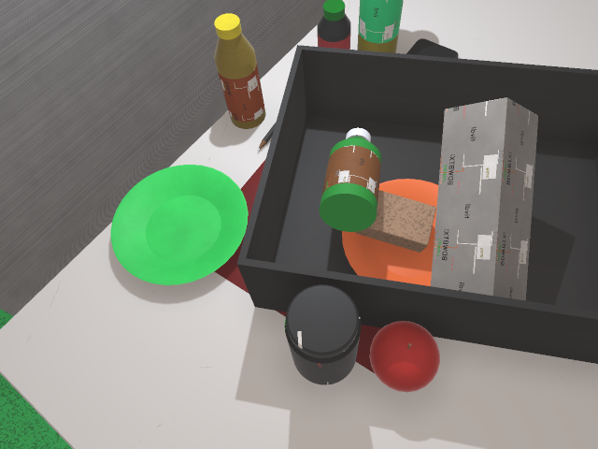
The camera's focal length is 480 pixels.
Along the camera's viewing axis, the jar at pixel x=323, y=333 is 42 centimetres out.
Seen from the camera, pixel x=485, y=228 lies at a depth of 46 centimetres.
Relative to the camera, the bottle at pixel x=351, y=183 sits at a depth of 49 centimetres.
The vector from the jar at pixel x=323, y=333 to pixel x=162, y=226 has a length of 29 centimetres.
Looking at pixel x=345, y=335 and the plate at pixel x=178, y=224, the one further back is the plate at pixel x=178, y=224.
